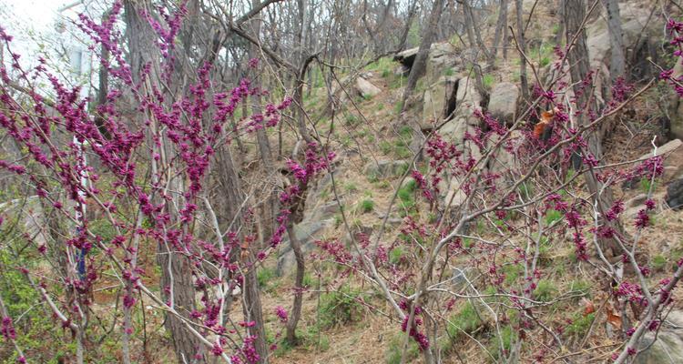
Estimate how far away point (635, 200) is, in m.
6.020
